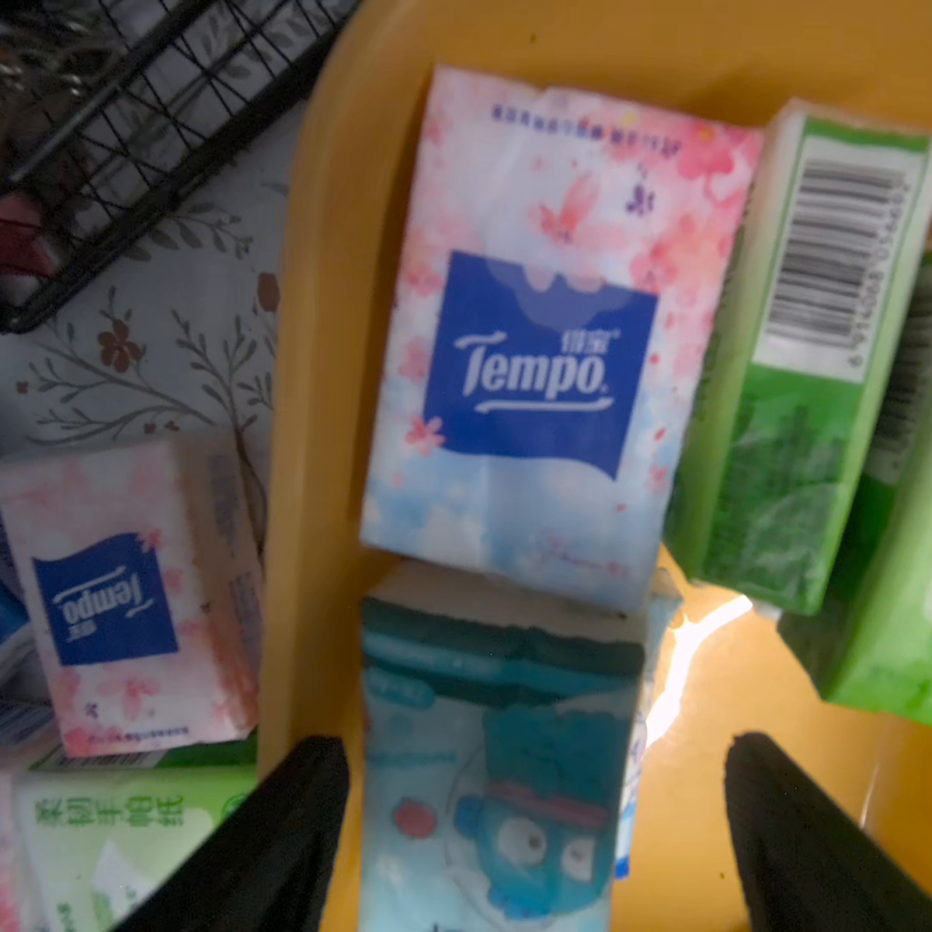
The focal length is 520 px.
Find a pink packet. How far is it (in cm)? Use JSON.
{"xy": [126, 522], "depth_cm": 12.5}
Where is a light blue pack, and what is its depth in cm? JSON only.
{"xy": [499, 671], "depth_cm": 8.8}
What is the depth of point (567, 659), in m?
0.087
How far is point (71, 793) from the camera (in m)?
0.134
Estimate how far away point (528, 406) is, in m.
0.081
